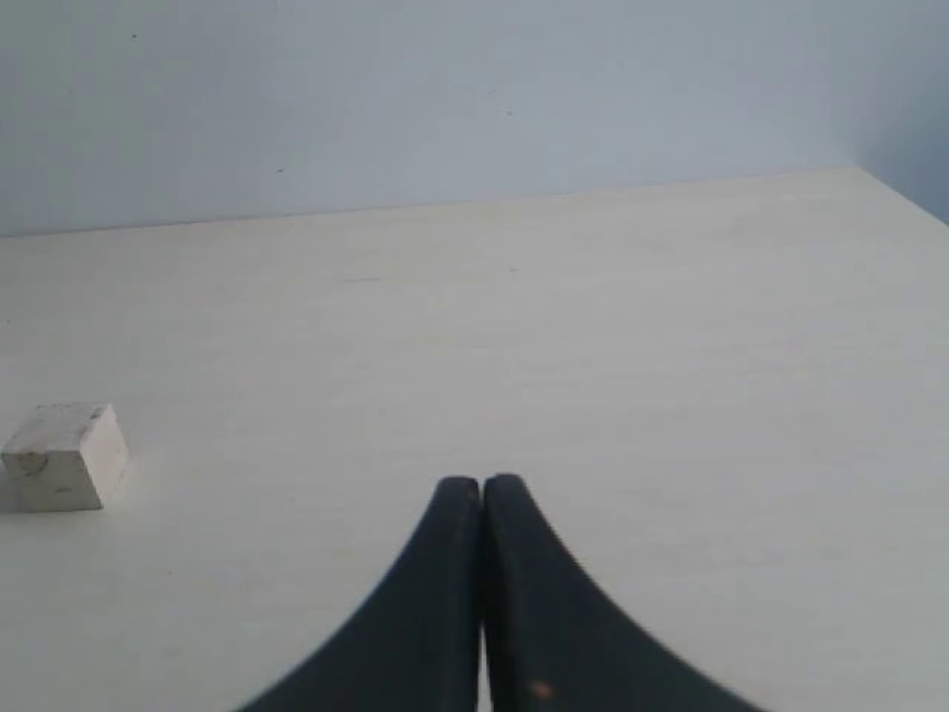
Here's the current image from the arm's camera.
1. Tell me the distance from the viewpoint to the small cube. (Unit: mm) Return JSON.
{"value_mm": 361}
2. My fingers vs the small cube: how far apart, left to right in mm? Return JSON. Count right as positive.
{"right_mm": -199}
